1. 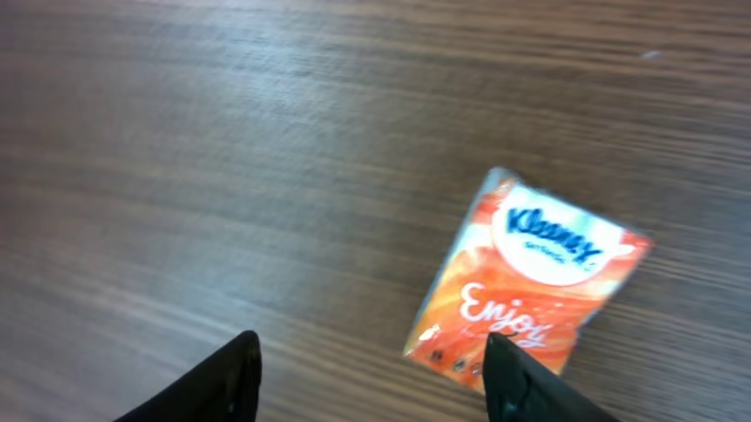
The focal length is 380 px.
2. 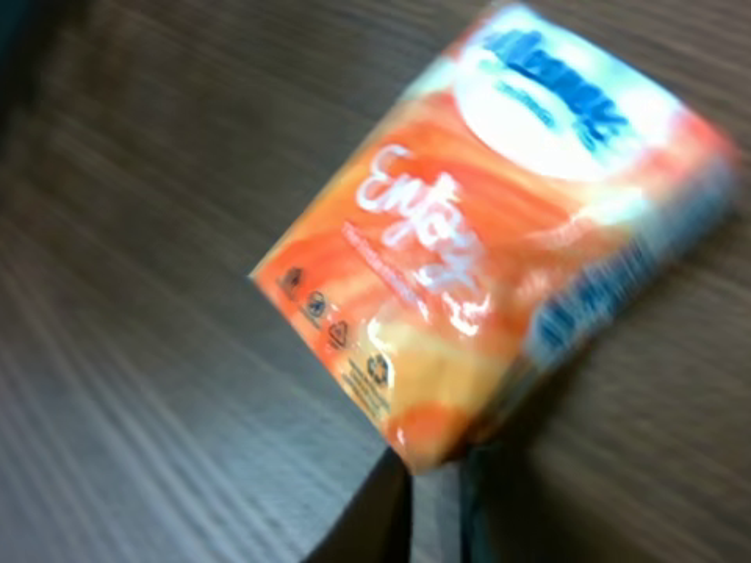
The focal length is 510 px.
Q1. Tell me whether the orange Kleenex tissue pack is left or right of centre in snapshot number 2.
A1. right

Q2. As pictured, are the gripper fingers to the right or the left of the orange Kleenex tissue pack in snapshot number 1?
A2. left

